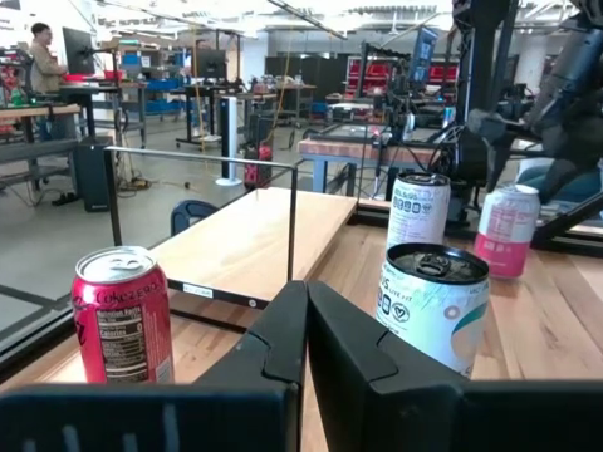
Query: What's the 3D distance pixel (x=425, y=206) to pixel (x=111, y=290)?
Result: 306 mm
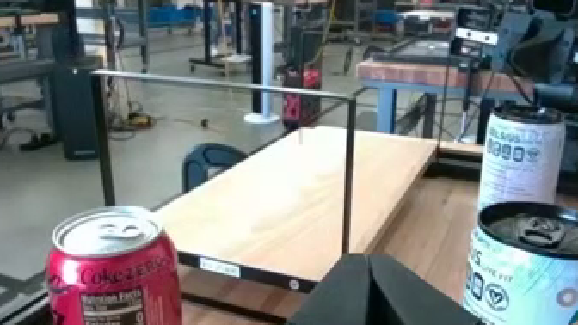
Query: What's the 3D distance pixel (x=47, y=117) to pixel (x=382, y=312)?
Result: 4091 mm
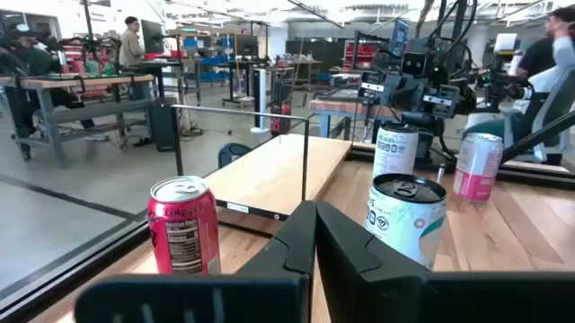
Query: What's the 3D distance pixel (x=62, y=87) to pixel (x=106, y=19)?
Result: 1812 mm
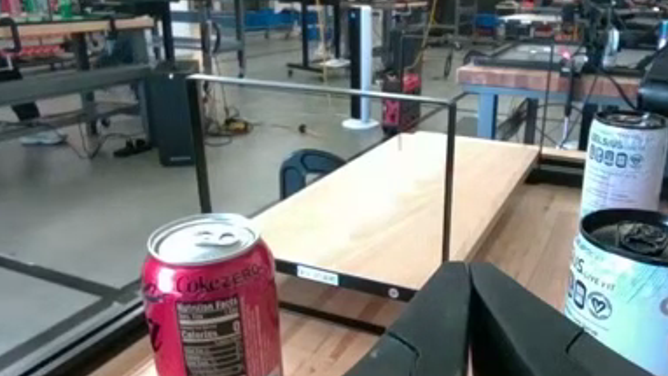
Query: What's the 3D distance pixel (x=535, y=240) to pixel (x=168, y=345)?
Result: 404 mm
